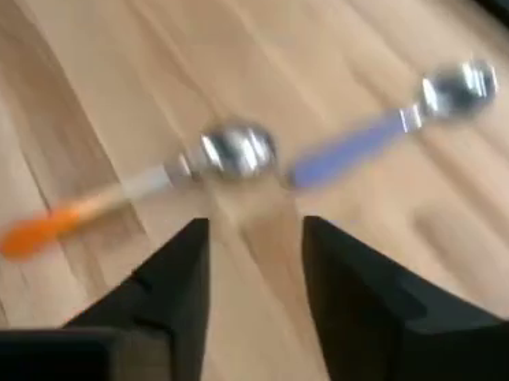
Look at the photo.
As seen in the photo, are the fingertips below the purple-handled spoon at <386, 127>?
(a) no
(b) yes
b
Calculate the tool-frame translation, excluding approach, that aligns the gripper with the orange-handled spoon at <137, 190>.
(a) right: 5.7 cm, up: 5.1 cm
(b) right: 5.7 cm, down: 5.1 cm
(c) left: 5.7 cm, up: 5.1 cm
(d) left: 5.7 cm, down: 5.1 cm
d
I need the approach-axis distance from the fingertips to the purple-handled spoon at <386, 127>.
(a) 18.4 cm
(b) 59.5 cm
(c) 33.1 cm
a
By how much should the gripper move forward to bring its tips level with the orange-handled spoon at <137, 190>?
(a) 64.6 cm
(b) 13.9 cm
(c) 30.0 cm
b
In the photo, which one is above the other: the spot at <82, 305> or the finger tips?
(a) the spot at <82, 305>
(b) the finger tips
b
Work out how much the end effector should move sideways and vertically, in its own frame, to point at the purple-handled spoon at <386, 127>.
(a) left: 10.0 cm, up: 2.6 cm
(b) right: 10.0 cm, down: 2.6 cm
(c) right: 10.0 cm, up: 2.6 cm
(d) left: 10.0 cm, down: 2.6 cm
b
